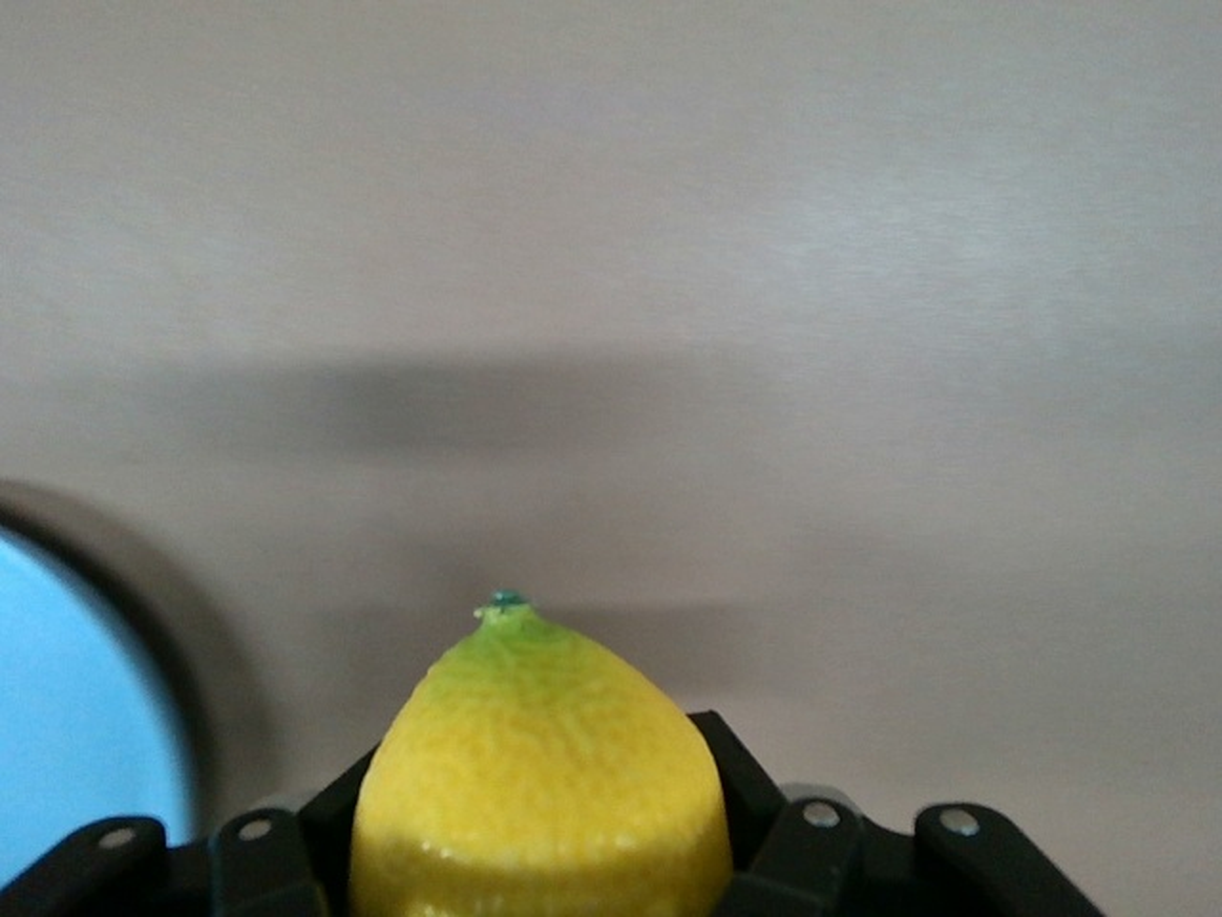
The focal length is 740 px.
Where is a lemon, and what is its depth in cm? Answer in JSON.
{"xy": [541, 784], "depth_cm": 9.7}
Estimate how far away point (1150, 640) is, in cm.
22.7
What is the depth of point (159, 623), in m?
0.249
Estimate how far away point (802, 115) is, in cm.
20.5
